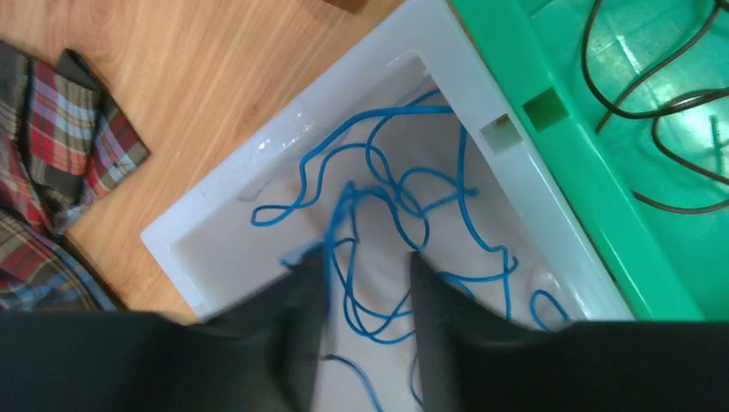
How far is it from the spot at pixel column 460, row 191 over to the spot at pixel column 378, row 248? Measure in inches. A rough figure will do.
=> 2
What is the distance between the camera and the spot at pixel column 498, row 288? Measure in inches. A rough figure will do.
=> 7
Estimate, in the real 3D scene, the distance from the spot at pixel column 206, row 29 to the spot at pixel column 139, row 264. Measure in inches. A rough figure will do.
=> 6
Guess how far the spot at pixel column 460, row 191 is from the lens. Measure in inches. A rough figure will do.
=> 6
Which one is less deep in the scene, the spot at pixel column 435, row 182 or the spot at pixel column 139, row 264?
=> spot at pixel column 435, row 182
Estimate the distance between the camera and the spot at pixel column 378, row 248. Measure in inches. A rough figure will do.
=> 7
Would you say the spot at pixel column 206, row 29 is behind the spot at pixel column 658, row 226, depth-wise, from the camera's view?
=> Yes
